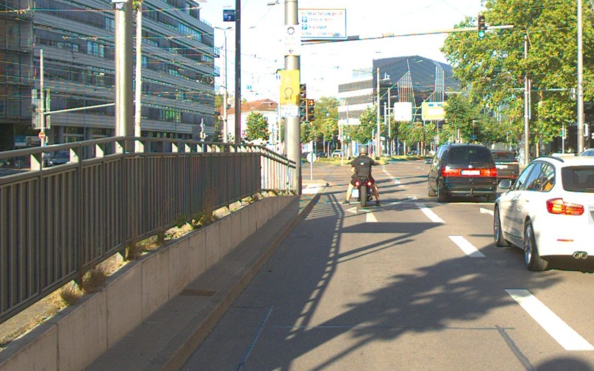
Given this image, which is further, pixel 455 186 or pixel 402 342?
pixel 455 186

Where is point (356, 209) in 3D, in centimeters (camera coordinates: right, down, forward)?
(154, 60, 2260)

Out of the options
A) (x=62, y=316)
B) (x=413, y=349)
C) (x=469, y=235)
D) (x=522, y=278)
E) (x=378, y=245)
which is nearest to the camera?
(x=62, y=316)

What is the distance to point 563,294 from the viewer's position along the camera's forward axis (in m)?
9.40

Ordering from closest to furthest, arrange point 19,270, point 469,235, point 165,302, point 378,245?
point 19,270 → point 165,302 → point 378,245 → point 469,235

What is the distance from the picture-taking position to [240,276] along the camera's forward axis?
32.7 feet

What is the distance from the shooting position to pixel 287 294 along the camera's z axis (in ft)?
31.2

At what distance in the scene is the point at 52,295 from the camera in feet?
18.0

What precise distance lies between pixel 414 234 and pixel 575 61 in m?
66.3

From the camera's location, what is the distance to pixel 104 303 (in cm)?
602

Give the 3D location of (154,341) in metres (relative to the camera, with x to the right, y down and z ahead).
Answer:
(-1.04, 1.09, 6.60)

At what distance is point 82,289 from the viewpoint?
19.3 ft

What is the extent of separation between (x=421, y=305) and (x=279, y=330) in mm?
1828

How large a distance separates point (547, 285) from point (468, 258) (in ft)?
8.38

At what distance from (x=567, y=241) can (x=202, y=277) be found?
14.2 ft

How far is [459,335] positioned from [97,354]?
2995 millimetres

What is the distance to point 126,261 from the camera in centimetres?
708

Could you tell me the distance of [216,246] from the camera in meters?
10.7

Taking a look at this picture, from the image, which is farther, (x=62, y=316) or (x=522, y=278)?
(x=522, y=278)

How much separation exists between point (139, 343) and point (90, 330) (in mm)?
794

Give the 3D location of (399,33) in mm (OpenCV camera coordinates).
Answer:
(3836, -5423, 32243)

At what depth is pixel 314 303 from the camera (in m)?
8.96

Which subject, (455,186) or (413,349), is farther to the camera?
(455,186)
